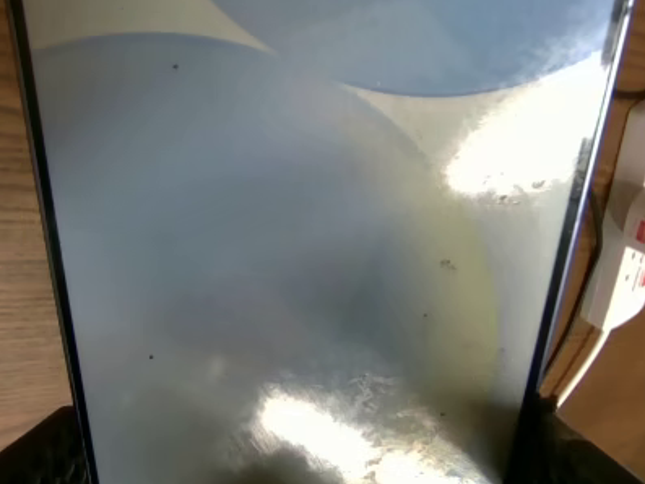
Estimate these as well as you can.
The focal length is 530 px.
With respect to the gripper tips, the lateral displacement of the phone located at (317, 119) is 0.6 cm to the right.
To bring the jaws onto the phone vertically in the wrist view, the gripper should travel 5.8 cm up.
